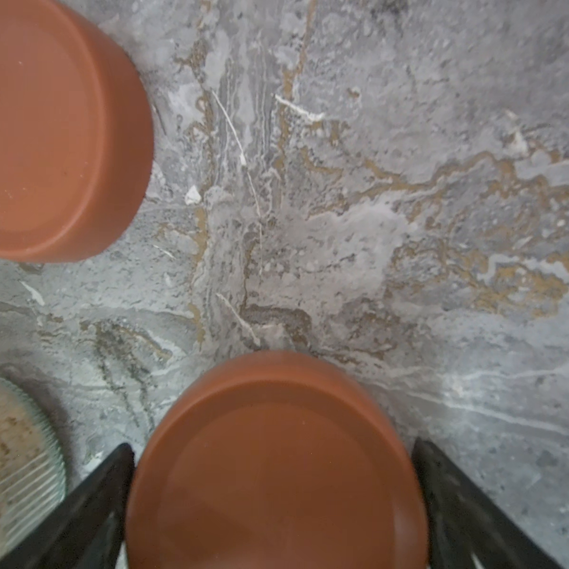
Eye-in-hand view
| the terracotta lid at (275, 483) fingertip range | 1.6 centimetres |
